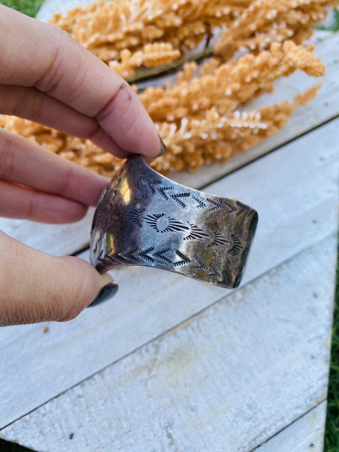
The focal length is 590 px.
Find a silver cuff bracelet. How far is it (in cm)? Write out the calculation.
Pixel: (170, 228)
Opposite edges: (97, 210), (249, 247)
Size in the image = sqrt((249 - 97)^2 + (247 - 210)^2) = 156 px
Real size ≈ 5.6 cm
Depth = focal length * real size / size in the image = 590 * 5.6 / 156 = 21.2 cm
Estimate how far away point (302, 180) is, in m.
0.295
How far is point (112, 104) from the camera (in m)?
0.239
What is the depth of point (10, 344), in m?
0.255
